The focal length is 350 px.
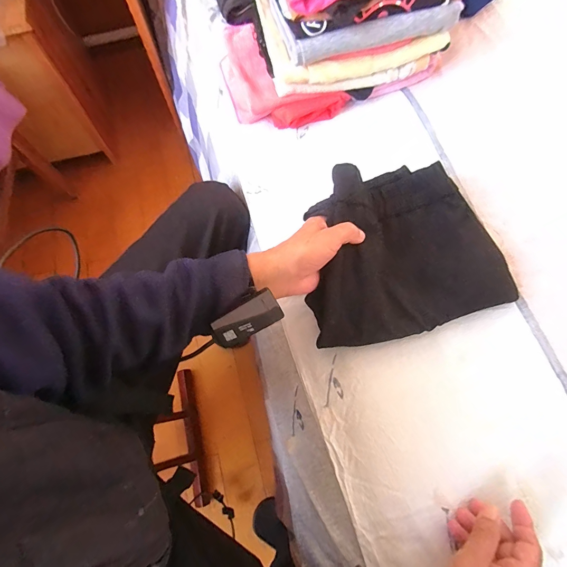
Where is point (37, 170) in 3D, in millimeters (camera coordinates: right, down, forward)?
(-733, -338, 1037)

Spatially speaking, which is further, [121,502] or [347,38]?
[347,38]

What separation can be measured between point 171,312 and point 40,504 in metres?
0.18

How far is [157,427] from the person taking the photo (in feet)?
2.54

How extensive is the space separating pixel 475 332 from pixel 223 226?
37.3 cm

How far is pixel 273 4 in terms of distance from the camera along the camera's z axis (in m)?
0.53

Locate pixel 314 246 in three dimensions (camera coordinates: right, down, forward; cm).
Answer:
(3.4, -4.0, 37.6)

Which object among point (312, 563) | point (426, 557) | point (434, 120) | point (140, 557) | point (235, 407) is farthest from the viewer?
point (235, 407)

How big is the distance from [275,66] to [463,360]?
50.2 centimetres

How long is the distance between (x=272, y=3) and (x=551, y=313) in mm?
603

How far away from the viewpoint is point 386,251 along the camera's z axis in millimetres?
431

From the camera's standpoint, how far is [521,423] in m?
0.41

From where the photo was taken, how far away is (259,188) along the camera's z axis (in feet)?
1.79

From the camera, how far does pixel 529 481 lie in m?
0.39

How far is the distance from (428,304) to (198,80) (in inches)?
25.76

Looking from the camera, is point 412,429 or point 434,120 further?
point 434,120

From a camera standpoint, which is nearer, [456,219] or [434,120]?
[456,219]

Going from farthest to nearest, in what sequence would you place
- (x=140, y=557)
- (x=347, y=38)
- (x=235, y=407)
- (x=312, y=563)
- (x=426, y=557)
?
1. (x=235, y=407)
2. (x=347, y=38)
3. (x=312, y=563)
4. (x=426, y=557)
5. (x=140, y=557)

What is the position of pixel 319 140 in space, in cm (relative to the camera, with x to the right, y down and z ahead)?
(5.7, -23.1, 55.9)

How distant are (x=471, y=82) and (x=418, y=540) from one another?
686 millimetres

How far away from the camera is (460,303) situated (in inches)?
17.50

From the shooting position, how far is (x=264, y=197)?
1.793ft

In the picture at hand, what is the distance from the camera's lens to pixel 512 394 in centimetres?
41.6
